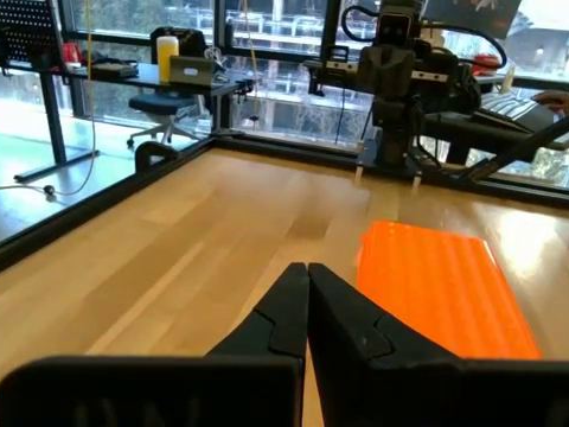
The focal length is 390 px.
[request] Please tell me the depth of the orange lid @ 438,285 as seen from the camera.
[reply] 12.7 in.
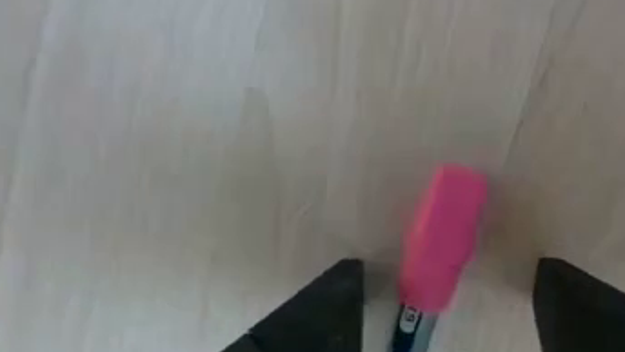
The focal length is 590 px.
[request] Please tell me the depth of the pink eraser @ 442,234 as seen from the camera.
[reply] 4.0 in.
